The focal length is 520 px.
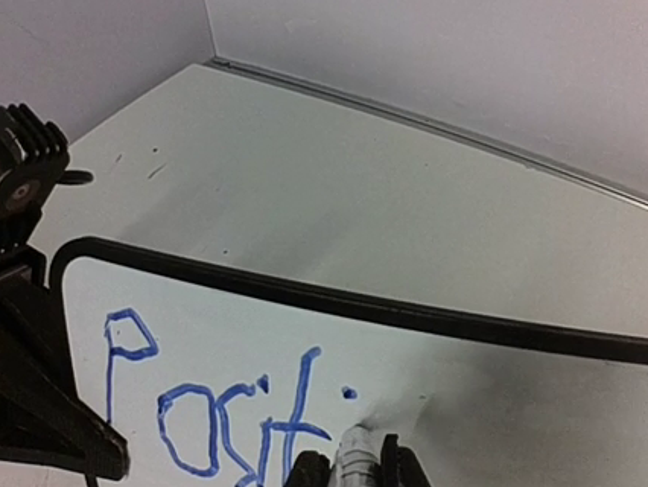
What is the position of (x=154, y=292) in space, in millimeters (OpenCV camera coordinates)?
(-50, 15, 150)

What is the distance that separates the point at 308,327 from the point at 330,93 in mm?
543

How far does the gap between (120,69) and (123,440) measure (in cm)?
57.9

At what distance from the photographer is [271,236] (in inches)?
17.62

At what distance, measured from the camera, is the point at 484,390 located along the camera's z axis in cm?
12.5

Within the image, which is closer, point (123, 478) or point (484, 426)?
point (484, 426)

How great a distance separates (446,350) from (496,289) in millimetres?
274

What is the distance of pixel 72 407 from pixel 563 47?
17.77 inches

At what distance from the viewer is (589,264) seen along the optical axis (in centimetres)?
38.4

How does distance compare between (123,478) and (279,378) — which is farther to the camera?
(123,478)

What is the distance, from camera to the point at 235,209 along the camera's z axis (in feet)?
1.56

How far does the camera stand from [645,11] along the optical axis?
33.6cm

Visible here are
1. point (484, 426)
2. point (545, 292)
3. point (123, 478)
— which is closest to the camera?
point (484, 426)

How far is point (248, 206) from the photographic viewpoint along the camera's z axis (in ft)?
1.57

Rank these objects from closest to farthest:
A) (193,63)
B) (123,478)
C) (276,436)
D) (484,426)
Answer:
(484,426)
(276,436)
(123,478)
(193,63)

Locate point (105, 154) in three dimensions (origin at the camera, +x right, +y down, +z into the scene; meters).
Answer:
(-0.254, -0.100, 0.567)

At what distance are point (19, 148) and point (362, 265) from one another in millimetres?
301

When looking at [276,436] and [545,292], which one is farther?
[545,292]

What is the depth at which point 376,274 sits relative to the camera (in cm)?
40.6

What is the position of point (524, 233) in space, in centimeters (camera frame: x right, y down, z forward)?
(16.6, -0.7, 41.5)

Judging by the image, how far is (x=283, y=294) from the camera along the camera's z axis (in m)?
0.14

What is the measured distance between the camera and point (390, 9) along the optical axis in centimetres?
50.8

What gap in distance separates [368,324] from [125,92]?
24.92 inches
